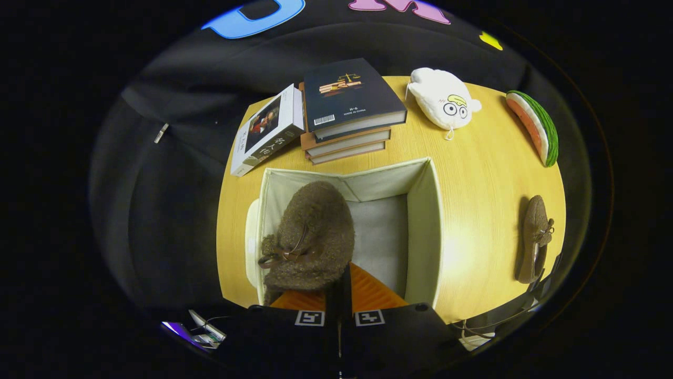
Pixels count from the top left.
Operator: Which is closer to where the photo was taken from, the white plush toy near (444, 102) or the white boxed book near (268, 129)?
Robot: Comparing the white plush toy near (444, 102) and the white boxed book near (268, 129), the smaller distance from the camera belongs to the white plush toy.
Operator: What's the depth of the yellow wooden table near (483, 173) in this frame? Use inches. A rough figure will do.
Robot: Along the camera's viewing axis, the yellow wooden table near (483, 173) is 11 inches out.
Operator: In this image, is point (213, 260) over 40 inches away from the camera? (yes/no)
Robot: no
